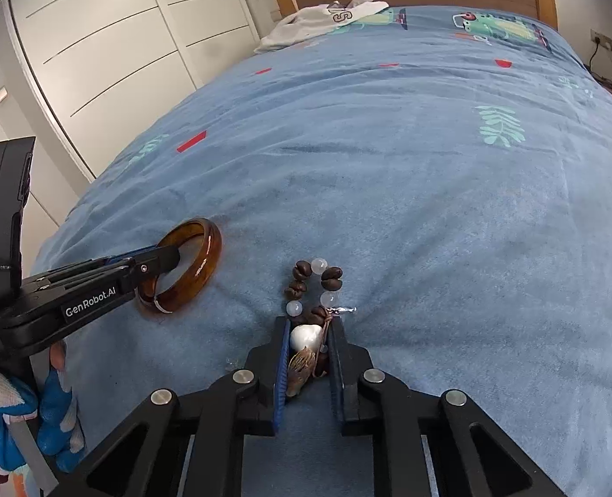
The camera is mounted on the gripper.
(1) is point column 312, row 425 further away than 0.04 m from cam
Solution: Yes
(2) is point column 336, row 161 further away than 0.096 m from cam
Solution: Yes
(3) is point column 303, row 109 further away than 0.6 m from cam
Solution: No
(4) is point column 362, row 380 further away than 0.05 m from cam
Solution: Yes
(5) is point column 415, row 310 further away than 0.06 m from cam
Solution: Yes
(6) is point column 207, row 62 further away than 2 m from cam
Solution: No
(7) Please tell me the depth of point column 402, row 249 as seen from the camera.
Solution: Point column 402, row 249 has a depth from the camera of 0.120 m.
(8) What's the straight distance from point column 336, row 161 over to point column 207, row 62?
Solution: The distance from point column 336, row 161 to point column 207, row 62 is 1.471 m.
